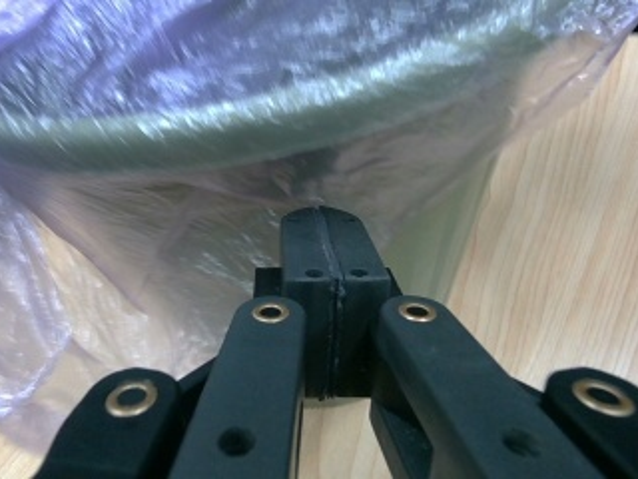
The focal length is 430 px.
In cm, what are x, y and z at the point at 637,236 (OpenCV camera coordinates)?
(20.3, -0.2, 29.3)

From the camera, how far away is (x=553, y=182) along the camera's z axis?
1.099ft

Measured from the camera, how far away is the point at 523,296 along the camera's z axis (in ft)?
0.895

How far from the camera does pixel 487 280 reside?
28.4 cm

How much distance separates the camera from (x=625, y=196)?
1.038 ft

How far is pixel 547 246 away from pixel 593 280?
0.109 feet

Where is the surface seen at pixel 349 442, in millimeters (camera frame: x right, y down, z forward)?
(16, 105, 227)

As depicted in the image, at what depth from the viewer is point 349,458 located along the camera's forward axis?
0.726ft

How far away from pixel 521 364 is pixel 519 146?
195 millimetres

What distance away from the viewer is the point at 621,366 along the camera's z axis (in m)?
0.239

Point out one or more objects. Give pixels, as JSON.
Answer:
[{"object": "hanging bag skirt", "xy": [10, 300]}]

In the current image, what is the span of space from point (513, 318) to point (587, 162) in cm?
15.9

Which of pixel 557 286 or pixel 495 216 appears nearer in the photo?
pixel 557 286

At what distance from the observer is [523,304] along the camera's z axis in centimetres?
26.9

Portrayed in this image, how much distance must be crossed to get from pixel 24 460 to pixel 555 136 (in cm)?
44.1

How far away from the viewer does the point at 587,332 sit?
0.830ft
